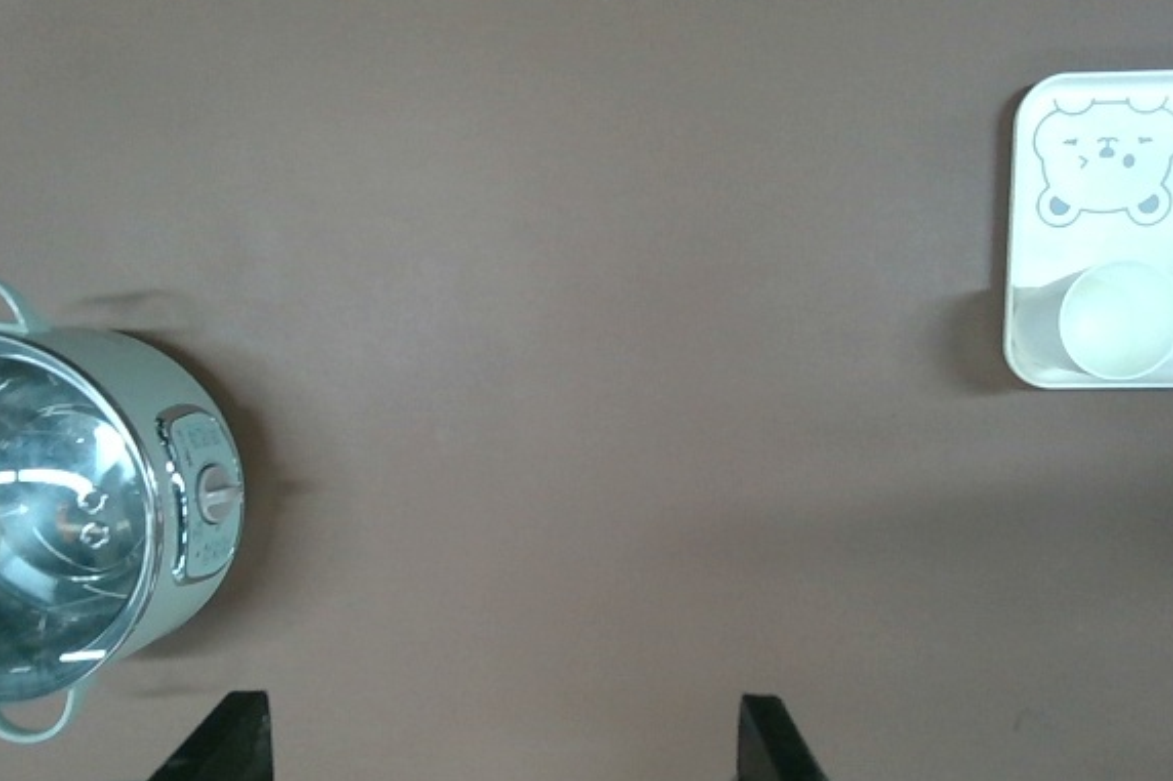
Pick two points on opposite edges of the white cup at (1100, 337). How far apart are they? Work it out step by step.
True span ≈ 7.2 cm
Edges: (1100, 265), (1100, 378)
Apparent span = 378 - 265 = 113 px
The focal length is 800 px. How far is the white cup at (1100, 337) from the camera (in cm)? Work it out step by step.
Distance from the camera = focal length · true span / apparent span = 800 · 7.2 / 113 = 51.0 cm
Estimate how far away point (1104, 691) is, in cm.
60.4
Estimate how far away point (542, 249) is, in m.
0.60
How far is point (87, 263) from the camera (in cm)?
61.9
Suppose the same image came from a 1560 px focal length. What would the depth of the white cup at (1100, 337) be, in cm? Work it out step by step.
Distance from the camera = focal length · true span / apparent span = 1560 · 7.2 / 113 = 99.4 cm
